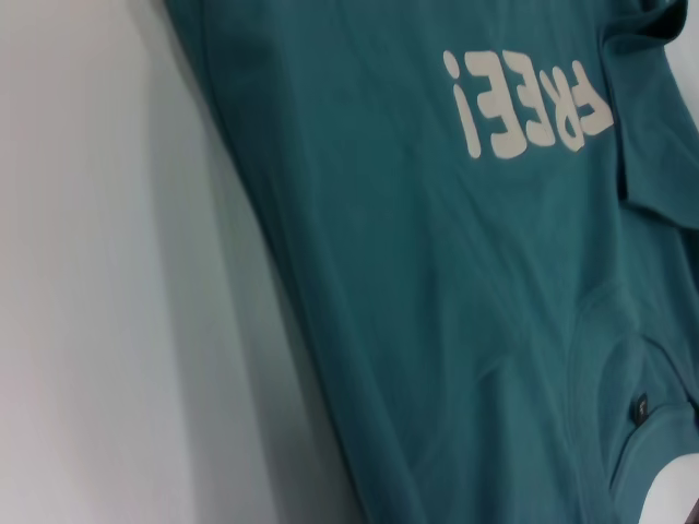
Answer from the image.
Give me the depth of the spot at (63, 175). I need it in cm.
16.4 cm
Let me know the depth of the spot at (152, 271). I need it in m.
0.174 m
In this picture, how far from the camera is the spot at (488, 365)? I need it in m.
0.257 m
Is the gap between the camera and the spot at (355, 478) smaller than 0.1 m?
No
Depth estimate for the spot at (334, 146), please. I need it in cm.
22.8 cm
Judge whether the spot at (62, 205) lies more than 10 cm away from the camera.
Yes
